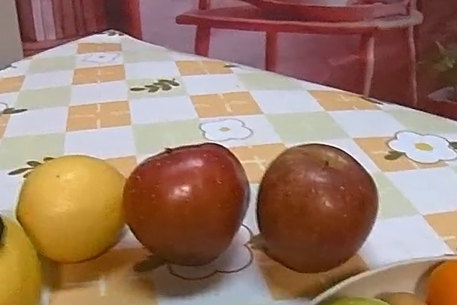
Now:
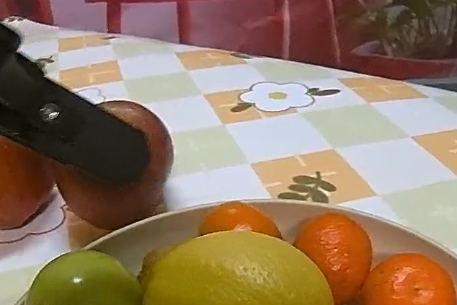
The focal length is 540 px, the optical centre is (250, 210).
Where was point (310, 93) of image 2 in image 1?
[452, 147]
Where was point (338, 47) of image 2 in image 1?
[416, 91]
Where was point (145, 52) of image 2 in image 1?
[276, 87]
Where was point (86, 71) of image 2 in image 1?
[219, 99]
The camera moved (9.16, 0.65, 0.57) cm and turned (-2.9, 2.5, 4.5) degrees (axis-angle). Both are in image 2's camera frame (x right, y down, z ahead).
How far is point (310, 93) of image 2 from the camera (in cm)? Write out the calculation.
Same point in image 1: (452, 147)
Lens distortion: too large to triangulate
Depth by eye ≈ 40.5 cm
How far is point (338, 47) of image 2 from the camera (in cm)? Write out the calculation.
Same point in image 1: (416, 91)
Lens distortion: too large to triangulate
Depth by eye ≈ 102.9 cm
